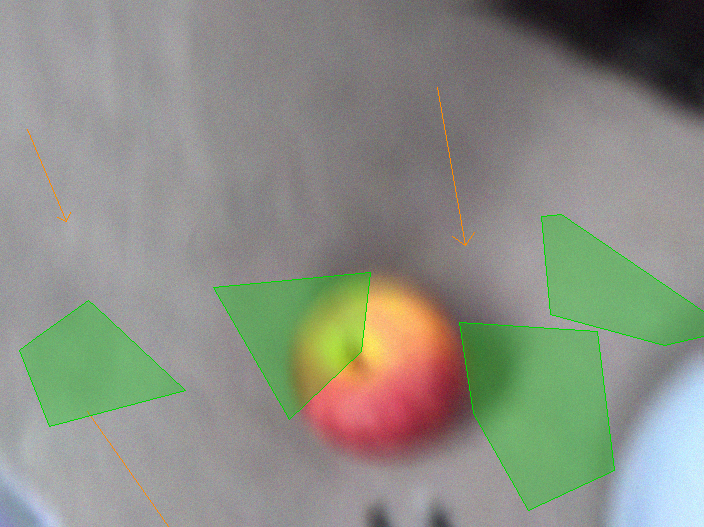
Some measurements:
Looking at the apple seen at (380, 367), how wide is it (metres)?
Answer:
About 0.074 meters.
